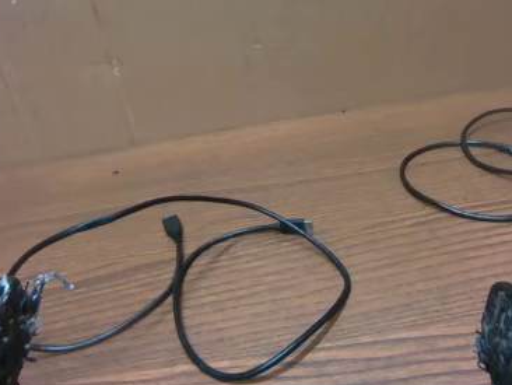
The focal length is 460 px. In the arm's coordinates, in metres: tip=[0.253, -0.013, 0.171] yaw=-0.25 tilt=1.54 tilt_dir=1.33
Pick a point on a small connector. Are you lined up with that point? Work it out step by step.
Small connector: at (301, 223)
Going straight down, the gripper lands: below the picture
Error right in the picture ≈ 0.001 m
Error up in the picture ≈ 0.262 m
Picture right, in the arm's axes = (cos(yaw), sin(yaw)) = (cos(-0.25), sin(-0.25)) = (0.969, -0.247)
Picture up, in the arm's axes = (-sin(yaw), cos(yaw)) = (0.247, 0.969)
Move = error right · picture right + error up · picture up = 0.001 · (0.969, -0.247) + 0.262 · (0.247, 0.969) = (0.066, 0.254) m
Target = tip + move = (0.253, -0.013) + (0.066, 0.254) = (0.319, 0.241) m
Length of the move = √(0.066² + 0.254²) = 0.262 m
Lined up (within 0.02 m)? 0.262 ≥ 0.02, so no
